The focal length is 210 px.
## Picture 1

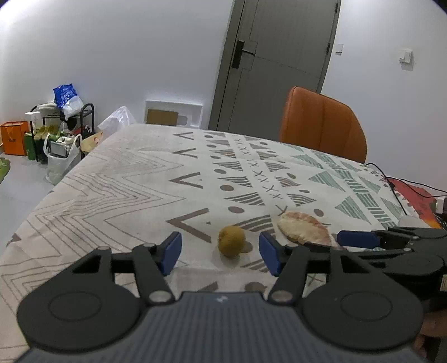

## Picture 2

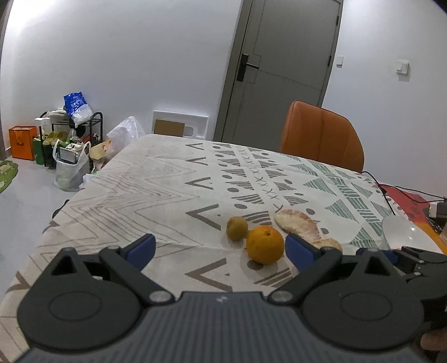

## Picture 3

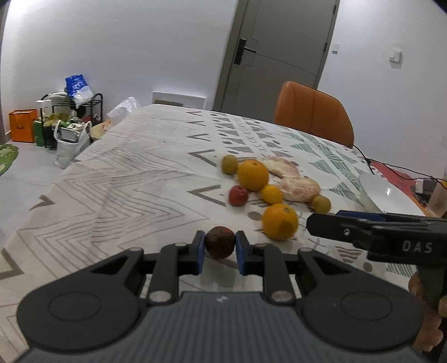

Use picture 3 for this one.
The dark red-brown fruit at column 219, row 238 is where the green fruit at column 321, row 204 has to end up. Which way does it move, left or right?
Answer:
Left.
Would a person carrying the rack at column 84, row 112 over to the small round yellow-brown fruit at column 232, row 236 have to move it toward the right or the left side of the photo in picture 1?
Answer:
Right.
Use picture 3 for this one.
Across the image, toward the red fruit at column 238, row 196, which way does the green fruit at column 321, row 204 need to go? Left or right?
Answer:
Left.
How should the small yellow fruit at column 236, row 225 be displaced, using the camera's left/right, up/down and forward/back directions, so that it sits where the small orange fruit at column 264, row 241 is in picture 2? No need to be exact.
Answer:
Right by 1 in, then down by 0 in, then back by 1 in.
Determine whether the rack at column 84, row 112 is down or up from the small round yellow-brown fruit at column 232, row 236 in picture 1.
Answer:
Up.
